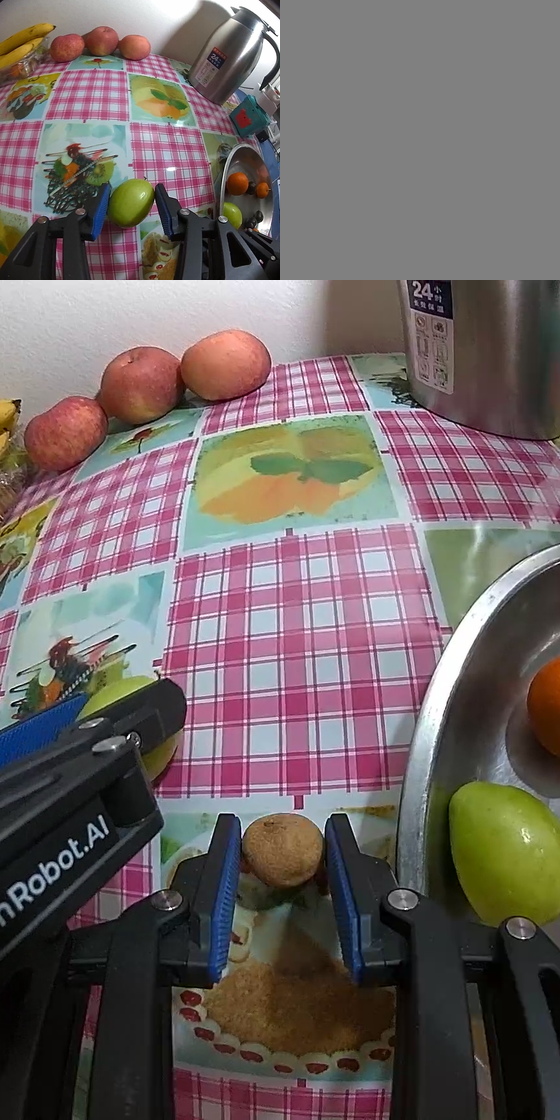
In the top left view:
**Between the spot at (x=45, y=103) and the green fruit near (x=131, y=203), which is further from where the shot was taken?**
spot at (x=45, y=103)

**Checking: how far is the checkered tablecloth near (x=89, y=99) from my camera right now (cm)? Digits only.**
18.4

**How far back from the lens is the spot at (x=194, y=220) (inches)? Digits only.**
2.6

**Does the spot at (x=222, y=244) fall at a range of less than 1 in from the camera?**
no

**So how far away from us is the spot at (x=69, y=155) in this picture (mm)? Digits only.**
141

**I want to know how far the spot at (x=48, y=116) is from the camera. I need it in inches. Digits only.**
6.1

